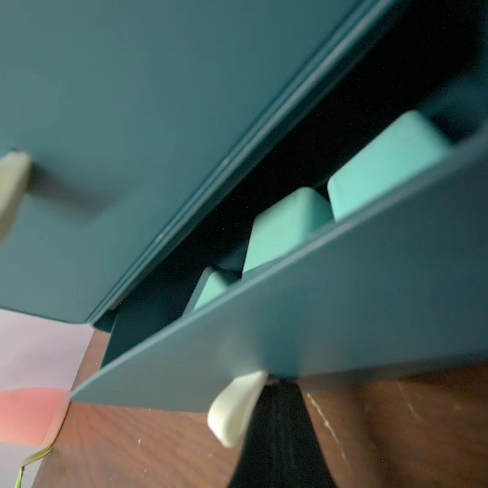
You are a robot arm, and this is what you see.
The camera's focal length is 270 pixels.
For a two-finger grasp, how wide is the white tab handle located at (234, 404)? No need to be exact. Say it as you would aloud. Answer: Eleven millimetres.
